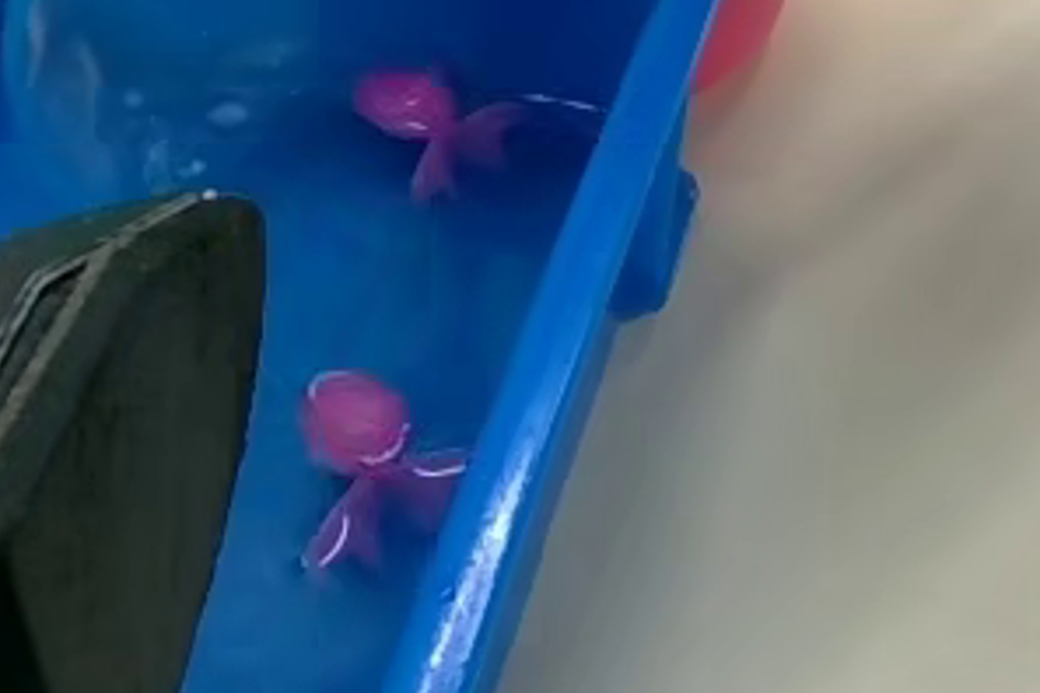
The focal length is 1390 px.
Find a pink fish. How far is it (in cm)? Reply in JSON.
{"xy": [411, 103], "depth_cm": 30.4}
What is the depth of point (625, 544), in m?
0.26
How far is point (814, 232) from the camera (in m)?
0.32
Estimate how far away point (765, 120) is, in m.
0.35
